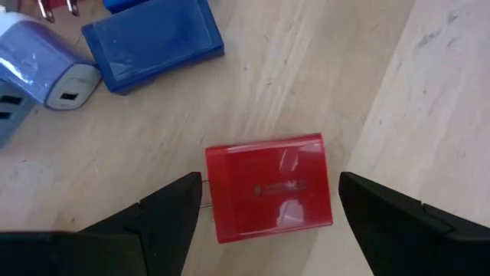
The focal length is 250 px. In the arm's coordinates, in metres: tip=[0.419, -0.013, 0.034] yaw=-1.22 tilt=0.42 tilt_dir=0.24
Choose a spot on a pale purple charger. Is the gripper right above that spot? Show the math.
Pale purple charger: pixel (46, 64)
Spot straight below the gripper: (270, 181)
Error right in the image ≈ -0.093 m
Error up in the image ≈ 0.048 m
Image right, in the arm's axes = (cos(yaw), sin(yaw)) = (cos(-1.22), sin(-1.22)) = (0.344, -0.939)
Image up, in the arm's axes = (-sin(yaw), cos(yaw)) = (0.939, 0.344)
Move = error right · image right + error up · image up = -0.093 · (0.344, -0.939) + 0.048 · (0.939, 0.344) = (0.013, 0.104) m
Goal = tip + move = (0.419, -0.013) + (0.013, 0.104) = (0.432, 0.091) m
Distance to move = √(0.013² + 0.104²) = 0.105 m
Lined up (within 0.02 m)? 0.105 ≥ 0.02, so no
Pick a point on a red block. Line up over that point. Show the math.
Red block: pixel (268, 188)
Spot straight below the gripper: (270, 181)
Error right in the image ≈ -0.001 m
Error up in the image ≈ -0.003 m
Image right, in the arm's axes = (cos(yaw), sin(yaw)) = (cos(-1.22), sin(-1.22)) = (0.344, -0.939)
Image up, in the arm's axes = (-sin(yaw), cos(yaw)) = (0.939, 0.344)
Move = error right · image right + error up · image up = -0.001 · (0.344, -0.939) + (-0.003) · (0.939, 0.344) = (-0.003, 0.000) m
Goal = tip + move = (0.419, -0.013) + (-0.003, 0.000) = (0.416, -0.013) m
Distance to move = √((-0.003)² + 0.000²) = 0.003 m
Lined up already (within 0.02 m)? 0.003 < 0.02, so yes
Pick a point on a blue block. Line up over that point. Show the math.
Blue block: pixel (154, 41)
Spot straight below the gripper: (270, 181)
Error right in the image ≈ -0.053 m
Error up in the image ≈ 0.063 m
Image right, in the arm's axes = (cos(yaw), sin(yaw)) = (cos(-1.22), sin(-1.22)) = (0.344, -0.939)
Image up, in the arm's axes = (-sin(yaw), cos(yaw)) = (0.939, 0.344)
Move = error right · image right + error up · image up = -0.053 · (0.344, -0.939) + 0.063 · (0.939, 0.344) = (0.041, 0.071) m
Goal = tip + move = (0.419, -0.013) + (0.041, 0.071) = (0.460, 0.058) m
Distance to move = √(0.041² + 0.071²) = 0.082 m
Lined up already (within 0.02 m)? 0.082 ≥ 0.02, so no
